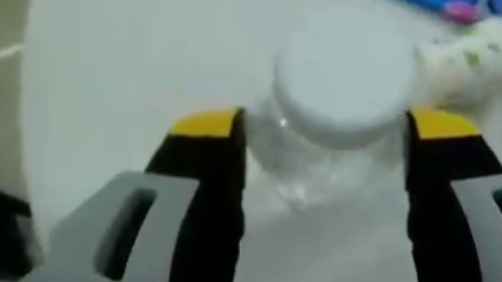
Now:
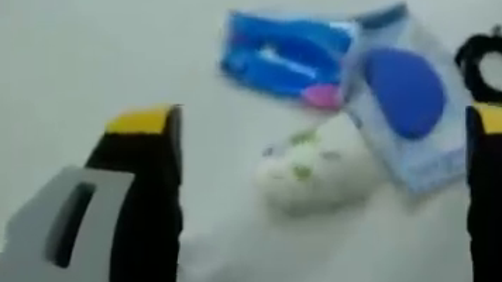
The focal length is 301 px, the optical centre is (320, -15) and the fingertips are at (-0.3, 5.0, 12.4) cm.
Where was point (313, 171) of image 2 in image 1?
[479, 59]
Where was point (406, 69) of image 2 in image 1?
out of view
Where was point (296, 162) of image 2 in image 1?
[467, 49]
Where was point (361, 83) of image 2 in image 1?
[486, 10]
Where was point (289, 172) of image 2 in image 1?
[461, 57]
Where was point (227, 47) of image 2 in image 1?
out of view
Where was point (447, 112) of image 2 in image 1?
out of view
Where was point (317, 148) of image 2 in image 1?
[485, 40]
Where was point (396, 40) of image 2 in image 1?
out of view
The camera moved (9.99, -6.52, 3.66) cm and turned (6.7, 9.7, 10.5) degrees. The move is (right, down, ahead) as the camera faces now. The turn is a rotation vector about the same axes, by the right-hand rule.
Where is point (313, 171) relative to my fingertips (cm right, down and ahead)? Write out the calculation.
Match in image 1: (479, 59)
Lens distortion: too large to triangulate
Estimated depth: about 17.2 cm
Right of the camera: about -0.5 cm
Down from the camera: about 12.4 cm
Offset = (right, down, depth) - fingertips = (-0.5, 12.4, 17.2) - (-0.3, 5.0, 12.4) = (-0.2, 7.4, 4.8) cm
Is that point where the fingertips would close? no
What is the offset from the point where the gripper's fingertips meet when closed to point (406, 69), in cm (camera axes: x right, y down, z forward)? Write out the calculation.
Match in image 1: out of view, so can't triangulate
Estimated depth: about 29.7 cm
Right of the camera: about 9.1 cm
Down from the camera: about 8.9 cm
Offset = (right, down, depth) - fingertips = (9.1, 8.9, 29.7) - (-0.3, 5.0, 12.4) = (9.4, 3.9, 17.3) cm
Is that point where the fingertips would close? no
